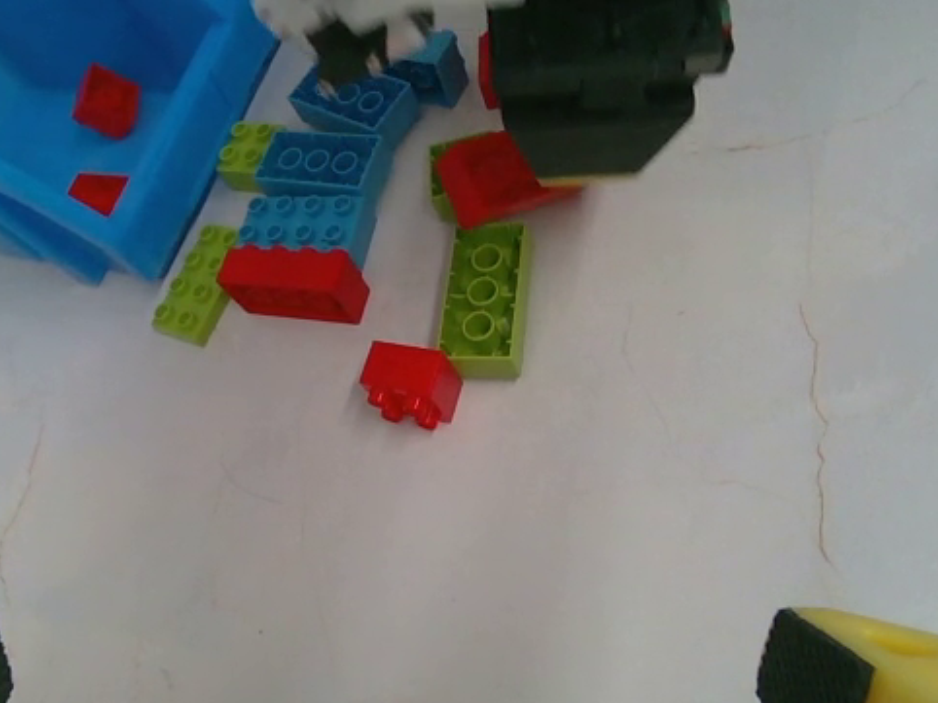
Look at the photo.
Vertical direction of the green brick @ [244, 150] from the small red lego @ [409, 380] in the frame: up
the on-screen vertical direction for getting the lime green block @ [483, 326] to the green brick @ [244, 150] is up
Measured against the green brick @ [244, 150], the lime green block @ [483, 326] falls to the right in the image.
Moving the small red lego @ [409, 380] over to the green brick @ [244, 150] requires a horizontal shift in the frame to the left.
